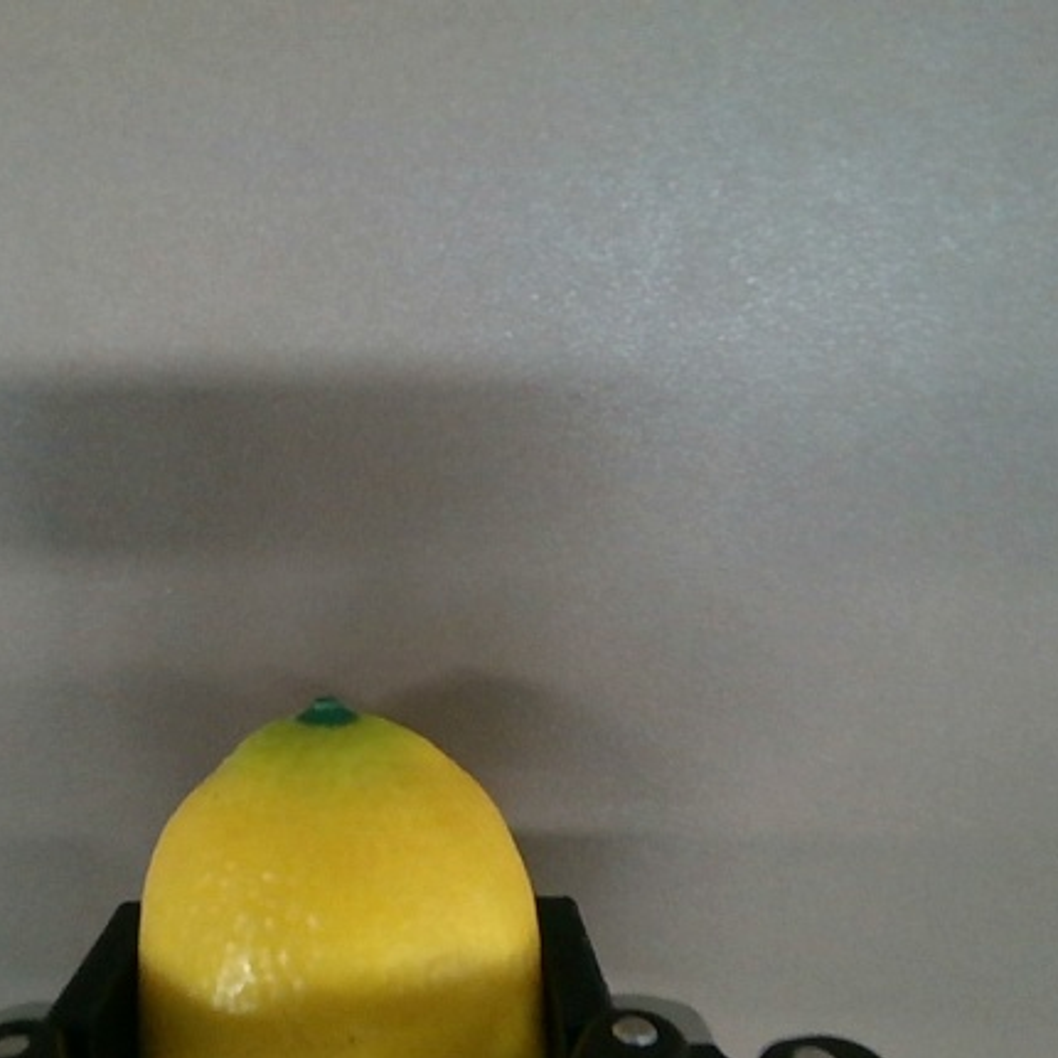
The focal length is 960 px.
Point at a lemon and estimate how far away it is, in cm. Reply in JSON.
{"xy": [340, 941], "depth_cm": 11.4}
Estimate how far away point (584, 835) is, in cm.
17.1
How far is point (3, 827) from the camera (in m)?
0.178
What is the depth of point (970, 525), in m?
0.154
